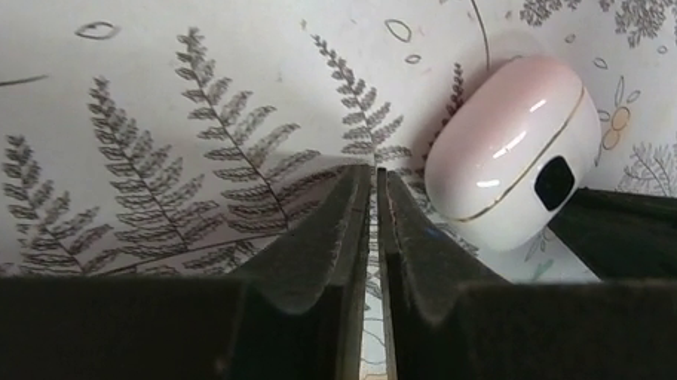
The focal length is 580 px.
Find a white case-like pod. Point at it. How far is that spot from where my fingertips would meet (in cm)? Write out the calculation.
Where the fingertips would meet: at (371, 182), depth ≈ 14.9 cm
White case-like pod: at (512, 155), depth ≈ 14.6 cm
Forward = object depth - fingertip depth = 14.6 - 14.9 = -0.3 cm
Right of the fingertips ≈ 3.5 cm
Down from the fingertips ≈ -0.7 cm
Straight-line distance = sqrt(forward^2 + right^2 + down^2) = sqrt((-0.3)^2 + 3.5^2 + (-0.7)^2) = 3.6 cm
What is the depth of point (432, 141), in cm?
16.1
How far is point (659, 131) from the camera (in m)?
0.222
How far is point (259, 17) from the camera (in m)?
0.123
